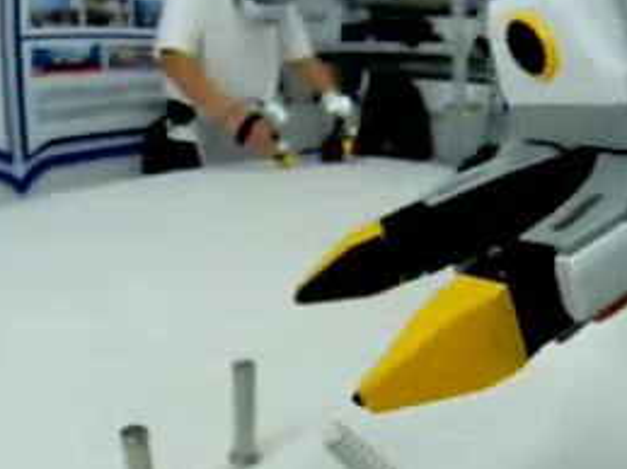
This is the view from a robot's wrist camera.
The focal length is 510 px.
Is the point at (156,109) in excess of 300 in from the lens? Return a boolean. False
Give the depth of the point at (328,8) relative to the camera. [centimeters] 263.7 cm.
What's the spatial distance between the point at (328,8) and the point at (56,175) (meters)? 1.659 m.
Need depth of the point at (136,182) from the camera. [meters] 1.196 m.
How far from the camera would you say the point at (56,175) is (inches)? 87.4 in.
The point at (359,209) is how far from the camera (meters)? 0.921 m.
